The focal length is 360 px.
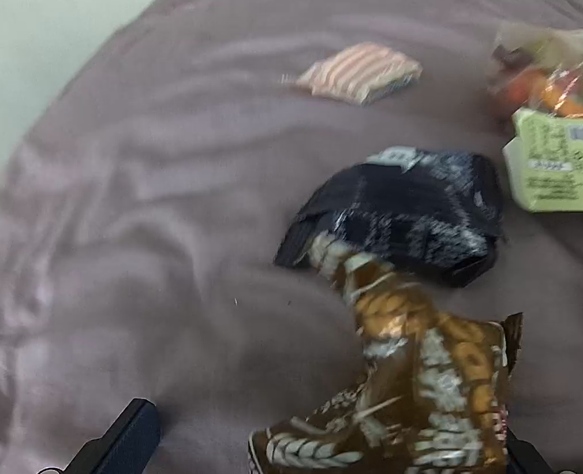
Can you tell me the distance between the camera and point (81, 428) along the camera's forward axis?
0.098 m

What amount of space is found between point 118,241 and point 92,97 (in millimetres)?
190

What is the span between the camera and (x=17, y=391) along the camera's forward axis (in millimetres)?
113

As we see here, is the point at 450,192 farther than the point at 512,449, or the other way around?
the point at 450,192

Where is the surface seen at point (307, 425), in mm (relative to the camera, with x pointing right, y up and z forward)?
(3, -38, 65)

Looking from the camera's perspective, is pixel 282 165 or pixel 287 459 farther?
pixel 282 165

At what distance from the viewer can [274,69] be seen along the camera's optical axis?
0.645 feet

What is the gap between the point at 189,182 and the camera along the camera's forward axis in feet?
0.511

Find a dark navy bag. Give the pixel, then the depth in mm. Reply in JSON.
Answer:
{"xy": [402, 211], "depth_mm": 105}

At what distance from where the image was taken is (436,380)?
56mm

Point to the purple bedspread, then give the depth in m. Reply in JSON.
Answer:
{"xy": [102, 257], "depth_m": 0.143}

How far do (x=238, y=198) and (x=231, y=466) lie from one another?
100 millimetres

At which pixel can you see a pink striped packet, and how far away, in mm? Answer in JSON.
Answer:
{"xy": [356, 75], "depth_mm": 166}

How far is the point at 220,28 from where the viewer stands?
0.270m

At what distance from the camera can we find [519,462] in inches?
2.30

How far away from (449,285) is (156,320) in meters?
0.102

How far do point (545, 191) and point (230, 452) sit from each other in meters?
0.140

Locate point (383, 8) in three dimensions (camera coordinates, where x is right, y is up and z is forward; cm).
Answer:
(7.2, 19.5, 24.5)

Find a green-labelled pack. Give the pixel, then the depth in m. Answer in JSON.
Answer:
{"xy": [581, 165], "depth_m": 0.103}

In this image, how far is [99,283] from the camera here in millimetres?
135

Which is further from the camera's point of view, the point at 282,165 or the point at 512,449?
the point at 282,165

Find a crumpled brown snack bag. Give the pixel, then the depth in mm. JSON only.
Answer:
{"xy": [391, 419], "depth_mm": 54}
